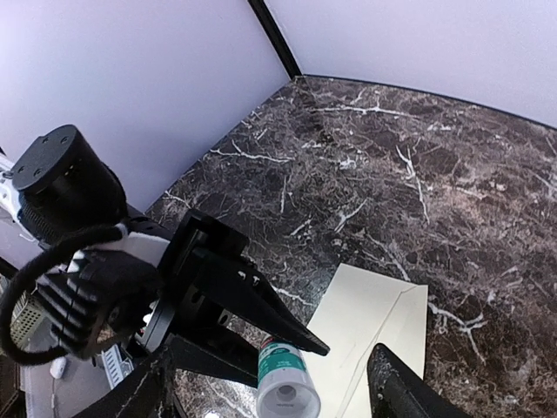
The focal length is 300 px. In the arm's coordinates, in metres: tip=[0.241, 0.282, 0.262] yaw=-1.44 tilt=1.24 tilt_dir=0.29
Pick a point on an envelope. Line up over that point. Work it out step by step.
Envelope: pixel (368, 308)
Where the gripper would land: (286, 369)
Gap right in the image ≈ 0.014 m
Gap up in the image ≈ 0.117 m
Image right, in the arm's axes = (cos(yaw), sin(yaw)) = (cos(-1.44), sin(-1.44)) = (0.130, -0.991)
Image up, in the arm's axes = (-sin(yaw), cos(yaw)) = (0.991, 0.130)
Move = gap right · image right + gap up · image up = 0.014 · (0.130, -0.991) + 0.117 · (0.991, 0.130) = (0.118, 0.001) m
Target = tip + move = (0.241, 0.282) + (0.118, 0.001) = (0.359, 0.283) m
Distance to move = √(0.118² + 0.001²) = 0.118 m
Already lined up (within 0.02 m)? 0.118 ≥ 0.02, so no
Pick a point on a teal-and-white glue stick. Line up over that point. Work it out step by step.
Teal-and-white glue stick: pixel (287, 395)
Where the gripper would land: (286, 369)
Gap right in the image ≈ -0.001 m
Gap up in the image ≈ -0.011 m
Image right, in the arm's axes = (cos(yaw), sin(yaw)) = (cos(-1.44), sin(-1.44)) = (0.130, -0.991)
Image up, in the arm's axes = (-sin(yaw), cos(yaw)) = (0.991, 0.130)
Move = gap right · image right + gap up · image up = -0.001 · (0.130, -0.991) + (-0.011) · (0.991, 0.130) = (-0.011, 0.000) m
Target = tip + move = (0.241, 0.282) + (-0.011, 0.000) = (0.230, 0.282) m
Distance to move = √((-0.011)² + 0.000²) = 0.011 m
Already lined up (within 0.02 m)? 0.011 < 0.02, so yes
